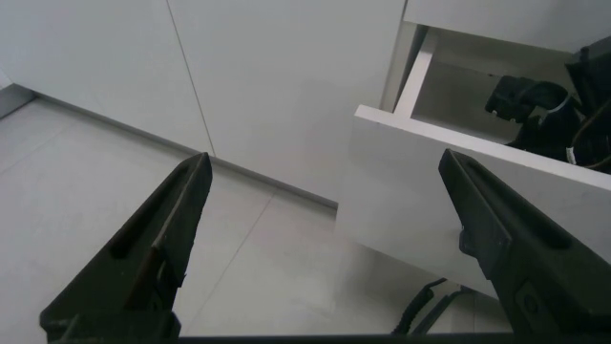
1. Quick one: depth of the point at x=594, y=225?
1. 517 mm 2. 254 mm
2
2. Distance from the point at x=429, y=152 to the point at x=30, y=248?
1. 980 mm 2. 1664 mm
1
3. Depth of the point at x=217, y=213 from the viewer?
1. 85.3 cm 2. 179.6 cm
1
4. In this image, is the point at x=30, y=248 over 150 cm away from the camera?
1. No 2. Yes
1
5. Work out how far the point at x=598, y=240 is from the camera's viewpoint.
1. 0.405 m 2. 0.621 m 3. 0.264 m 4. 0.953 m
3
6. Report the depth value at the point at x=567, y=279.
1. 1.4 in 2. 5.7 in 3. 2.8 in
3
